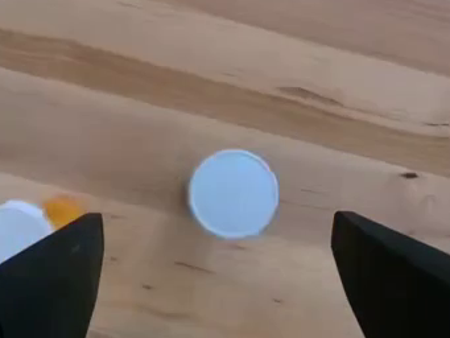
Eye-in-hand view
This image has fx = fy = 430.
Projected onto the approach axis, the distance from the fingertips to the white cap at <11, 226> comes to 1.0cm.
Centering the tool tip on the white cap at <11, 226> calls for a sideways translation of 5.9cm left.
